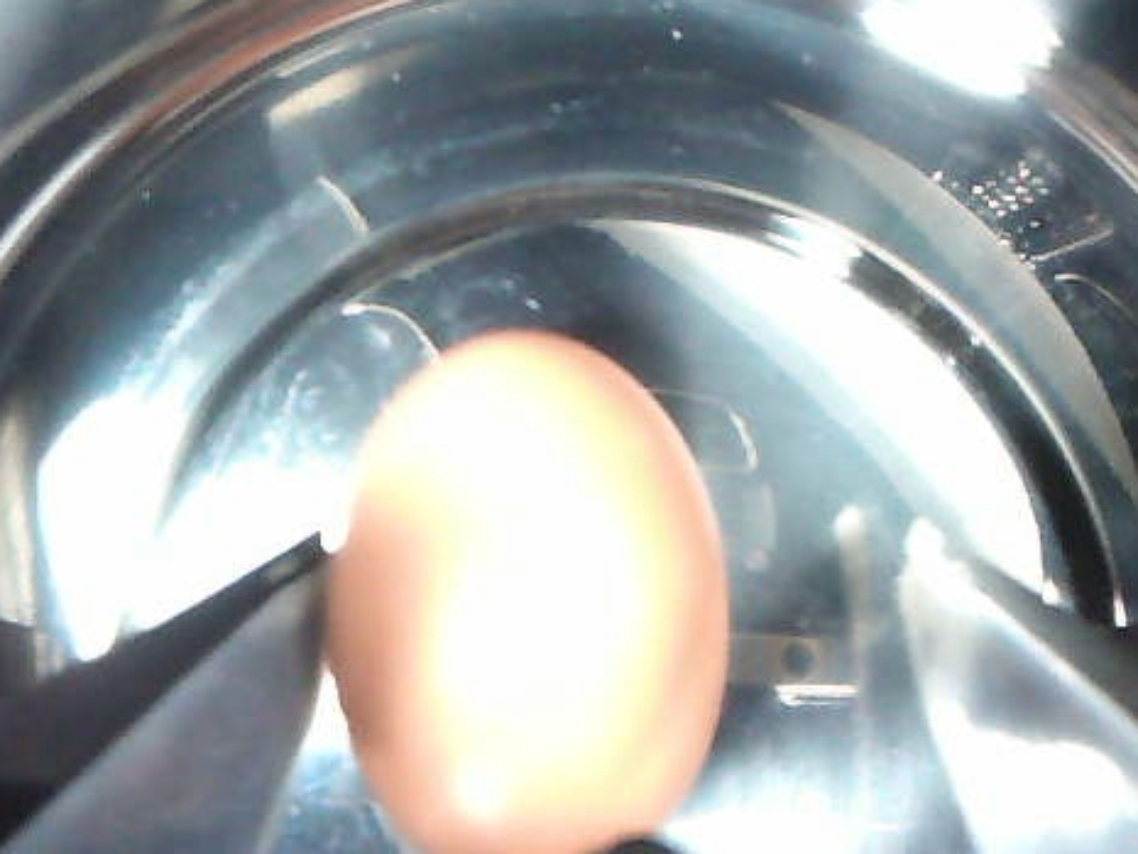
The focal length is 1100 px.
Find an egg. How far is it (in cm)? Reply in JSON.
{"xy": [527, 603], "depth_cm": 9.6}
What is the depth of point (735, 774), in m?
0.164
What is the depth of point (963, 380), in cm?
16.6
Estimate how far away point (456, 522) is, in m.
0.099
